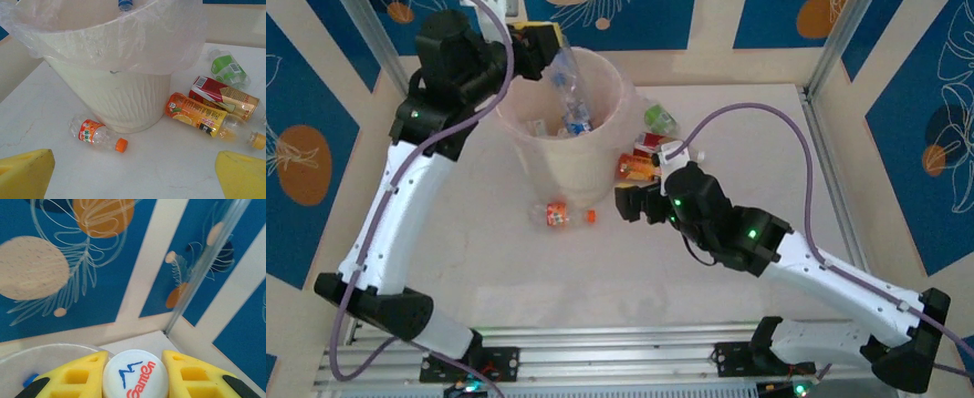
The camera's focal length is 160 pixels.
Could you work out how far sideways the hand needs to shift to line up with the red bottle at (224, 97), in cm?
Right by 20.0 centimetres
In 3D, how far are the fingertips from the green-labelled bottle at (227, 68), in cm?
41.3 centimetres
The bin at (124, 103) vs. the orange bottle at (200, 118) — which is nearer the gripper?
The bin
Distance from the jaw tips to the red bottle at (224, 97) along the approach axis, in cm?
25.5 centimetres
